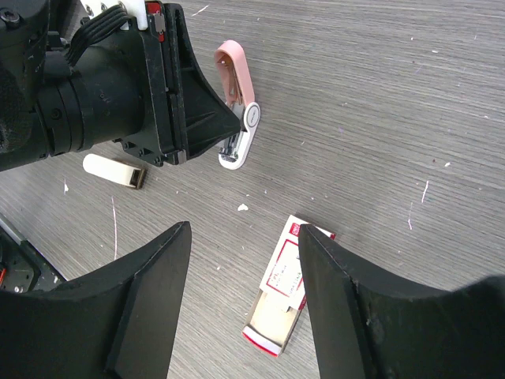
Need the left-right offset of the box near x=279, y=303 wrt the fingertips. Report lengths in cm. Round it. 3 right
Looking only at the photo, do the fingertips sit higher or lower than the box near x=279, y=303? higher
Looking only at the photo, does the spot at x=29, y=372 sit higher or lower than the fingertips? lower
